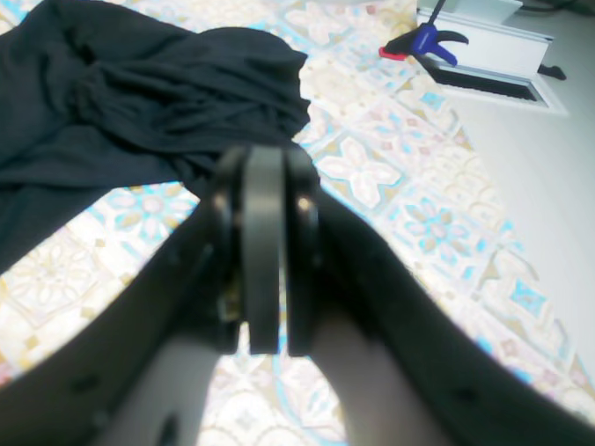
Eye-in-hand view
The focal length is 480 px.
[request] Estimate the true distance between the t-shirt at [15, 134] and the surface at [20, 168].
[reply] Around 3.3 cm
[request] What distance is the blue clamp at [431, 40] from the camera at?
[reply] Around 61.1 cm
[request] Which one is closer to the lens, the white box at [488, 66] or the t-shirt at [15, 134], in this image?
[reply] The t-shirt
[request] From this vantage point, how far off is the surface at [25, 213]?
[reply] Around 31.4 cm
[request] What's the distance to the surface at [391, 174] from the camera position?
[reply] Around 46.9 cm
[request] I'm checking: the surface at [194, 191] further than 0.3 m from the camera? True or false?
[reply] True
